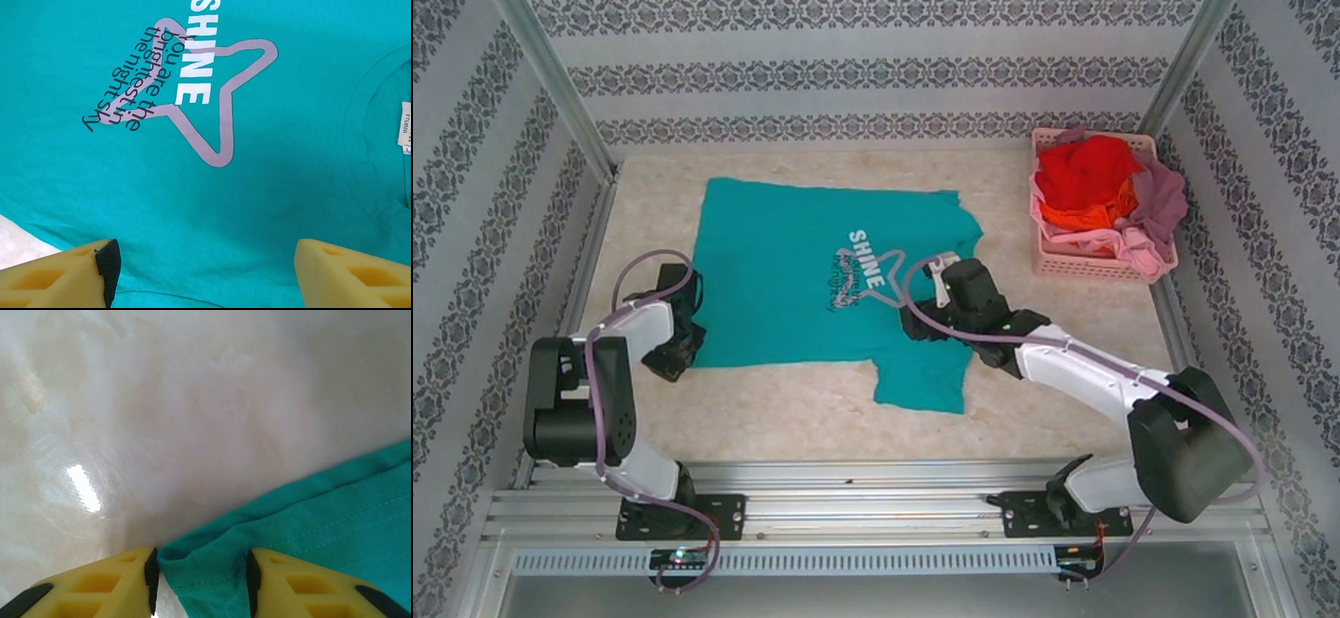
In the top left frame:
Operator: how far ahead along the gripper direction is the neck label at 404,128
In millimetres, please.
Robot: ~117 millimeters
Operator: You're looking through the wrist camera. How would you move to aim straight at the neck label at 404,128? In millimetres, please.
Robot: right: 157 millimeters; up: 7 millimeters
